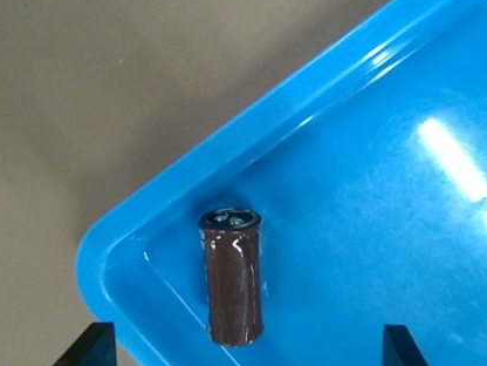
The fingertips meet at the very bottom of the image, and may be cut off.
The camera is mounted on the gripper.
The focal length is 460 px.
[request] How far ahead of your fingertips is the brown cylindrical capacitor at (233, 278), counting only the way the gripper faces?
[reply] approximately 45 millimeters
